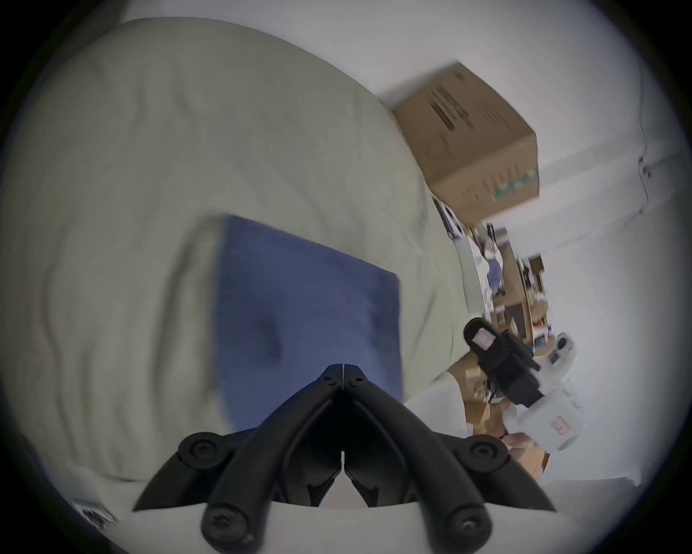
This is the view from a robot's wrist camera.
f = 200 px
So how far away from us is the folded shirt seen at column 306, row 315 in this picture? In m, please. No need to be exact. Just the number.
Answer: 0.21
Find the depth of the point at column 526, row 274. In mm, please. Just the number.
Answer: 1762
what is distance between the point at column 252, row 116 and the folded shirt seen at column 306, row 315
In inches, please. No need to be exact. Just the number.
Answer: 12
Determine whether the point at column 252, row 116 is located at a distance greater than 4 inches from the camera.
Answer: yes
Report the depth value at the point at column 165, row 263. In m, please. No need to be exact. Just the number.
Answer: 0.13
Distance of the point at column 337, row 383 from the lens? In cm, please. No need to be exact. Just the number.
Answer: 9
